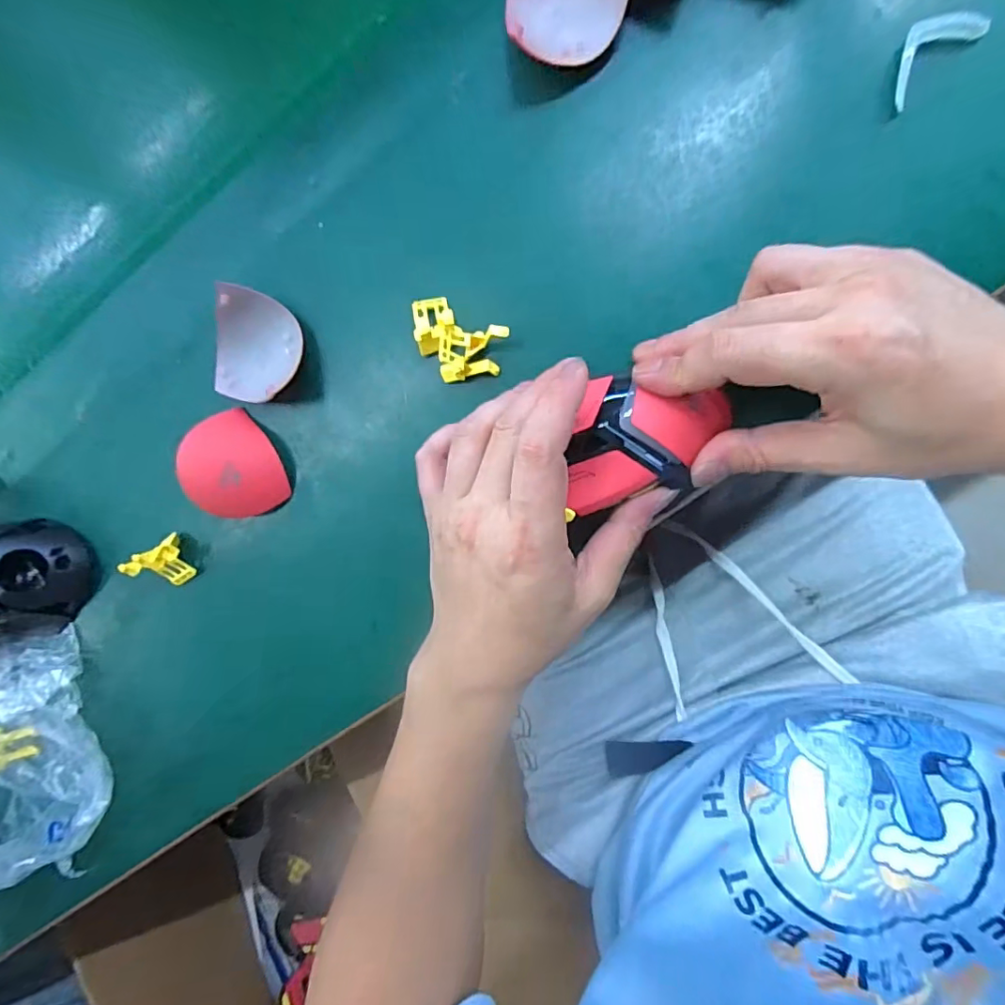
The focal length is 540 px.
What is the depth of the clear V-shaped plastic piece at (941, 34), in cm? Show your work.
Edge pixels: (893, 108), (990, 19)
Actual size ≈ 6.1 cm
Apparent size = sqrt((990 - 893)^2 + (108 - 19)^2) = 132 px
Distance = focal length * actual size / apparent size = 540 * 6.1 / 132 = 25.0 cm
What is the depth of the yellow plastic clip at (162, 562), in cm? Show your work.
Edge pixels: (118, 572), (180, 537)
Actual size ≈ 4.3 cm
Apparent size = sqrt((180 - 118)^2 + (572 - 537)^2) = 71 px
Distance = focal length * actual size / apparent size = 540 * 4.3 / 71 = 32.7 cm
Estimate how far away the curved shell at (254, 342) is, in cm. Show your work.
Edge pixels: (252, 288), (252, 404)
Actual size ≈ 6.5 cm
Apparent size = 404 - 288 = 116 px
Distance = focal length * actual size / apparent size = 540 * 6.5 / 116 = 30.3 cm
